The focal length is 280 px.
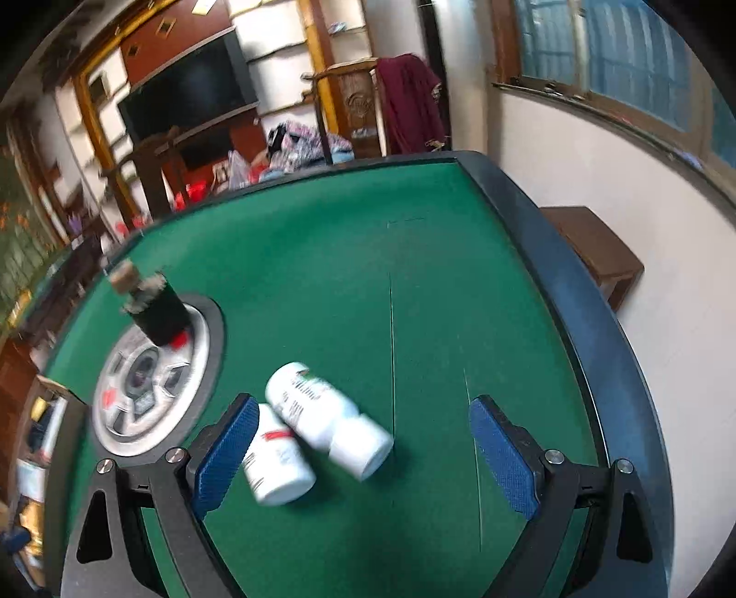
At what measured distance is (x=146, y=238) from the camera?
509 mm

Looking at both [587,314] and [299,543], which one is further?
[587,314]

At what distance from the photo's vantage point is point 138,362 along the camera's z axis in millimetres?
241

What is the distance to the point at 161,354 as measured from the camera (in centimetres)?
24.1

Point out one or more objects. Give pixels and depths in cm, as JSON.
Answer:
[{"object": "green table", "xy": [414, 299], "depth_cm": 23.2}, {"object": "brown stool", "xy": [594, 251], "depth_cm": 59.2}, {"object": "smaller bottle", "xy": [278, 465], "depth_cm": 12.8}]

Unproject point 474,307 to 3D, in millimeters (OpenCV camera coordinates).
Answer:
(89, -8, 215)

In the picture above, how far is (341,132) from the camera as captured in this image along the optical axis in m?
1.643

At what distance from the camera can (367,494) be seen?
5.54 inches

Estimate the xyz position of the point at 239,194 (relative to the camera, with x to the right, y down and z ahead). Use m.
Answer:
(-0.247, -0.247, 0.488)

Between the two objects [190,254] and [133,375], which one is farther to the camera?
[190,254]

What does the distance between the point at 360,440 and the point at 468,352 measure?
10.2 cm

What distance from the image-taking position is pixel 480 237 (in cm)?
27.4

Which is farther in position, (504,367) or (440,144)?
(440,144)

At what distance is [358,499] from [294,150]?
5.713 ft

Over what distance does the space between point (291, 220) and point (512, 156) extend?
1.582m

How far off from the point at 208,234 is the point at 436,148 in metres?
0.853

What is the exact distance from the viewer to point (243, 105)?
1.406m

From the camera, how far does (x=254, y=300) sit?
269mm
